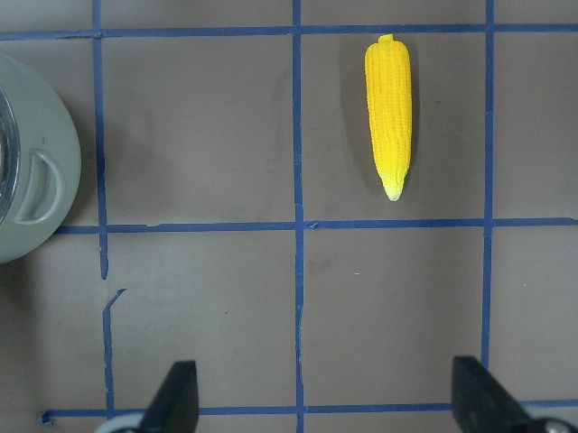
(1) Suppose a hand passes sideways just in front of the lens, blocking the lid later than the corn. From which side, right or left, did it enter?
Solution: right
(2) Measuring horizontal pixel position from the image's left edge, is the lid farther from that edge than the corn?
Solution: no
